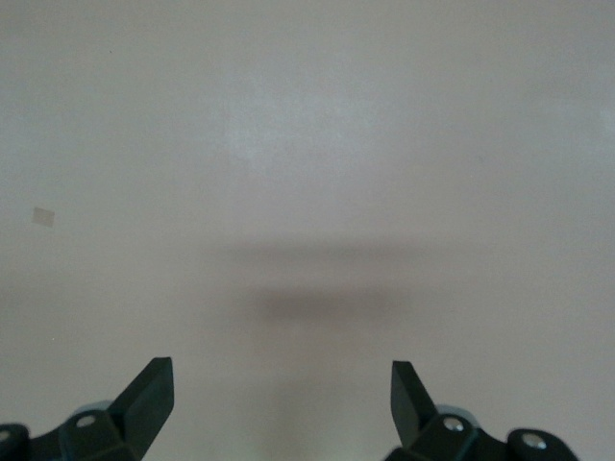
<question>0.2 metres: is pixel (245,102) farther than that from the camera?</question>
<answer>Yep</answer>
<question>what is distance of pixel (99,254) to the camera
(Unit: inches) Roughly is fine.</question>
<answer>22 inches</answer>
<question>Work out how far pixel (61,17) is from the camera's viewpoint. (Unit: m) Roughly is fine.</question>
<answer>0.51 metres</answer>
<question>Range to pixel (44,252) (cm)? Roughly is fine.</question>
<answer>55 centimetres</answer>
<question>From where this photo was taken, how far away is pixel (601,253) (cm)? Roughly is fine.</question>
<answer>57 centimetres</answer>
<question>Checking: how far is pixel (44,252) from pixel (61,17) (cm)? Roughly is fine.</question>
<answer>33 centimetres</answer>
